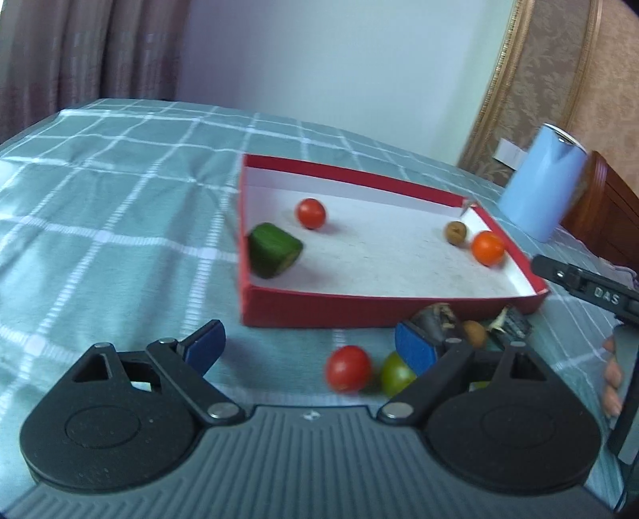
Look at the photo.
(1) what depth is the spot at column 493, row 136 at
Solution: 0.898m
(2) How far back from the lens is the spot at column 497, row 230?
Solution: 0.339m
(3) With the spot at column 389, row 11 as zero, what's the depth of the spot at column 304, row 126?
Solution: -0.235m
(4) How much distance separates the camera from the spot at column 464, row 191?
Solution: 0.540m
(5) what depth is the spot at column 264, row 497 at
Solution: 0.037m
